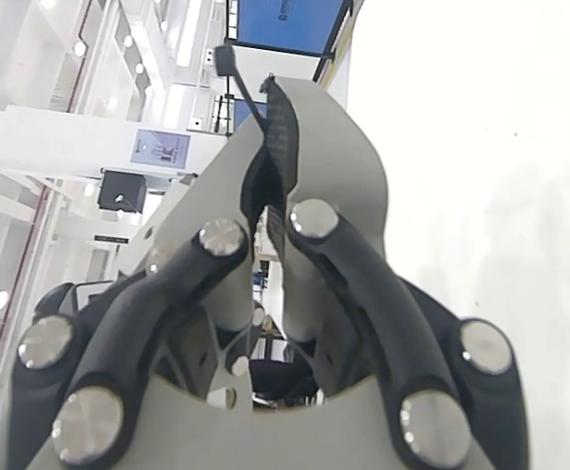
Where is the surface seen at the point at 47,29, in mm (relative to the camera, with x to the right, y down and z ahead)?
(-3468, -3035, 6009)

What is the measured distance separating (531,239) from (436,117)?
13.1 centimetres

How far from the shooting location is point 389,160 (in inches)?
16.07

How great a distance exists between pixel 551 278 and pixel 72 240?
25.205 feet

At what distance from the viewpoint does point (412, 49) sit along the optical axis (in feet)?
1.200

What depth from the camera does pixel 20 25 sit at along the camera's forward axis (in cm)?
557.9

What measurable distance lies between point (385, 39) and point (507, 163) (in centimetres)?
28.5

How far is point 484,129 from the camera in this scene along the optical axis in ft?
0.813

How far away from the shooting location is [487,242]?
9.64 inches

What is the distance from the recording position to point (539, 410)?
20.6cm

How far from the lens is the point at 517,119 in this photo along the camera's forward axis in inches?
8.55

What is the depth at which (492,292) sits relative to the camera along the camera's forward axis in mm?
240

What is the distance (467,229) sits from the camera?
10.43 inches

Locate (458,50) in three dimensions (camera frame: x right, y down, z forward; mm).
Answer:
(118, -124, 278)

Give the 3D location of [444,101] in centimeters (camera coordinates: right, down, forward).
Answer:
(11.2, -9.4, 29.7)
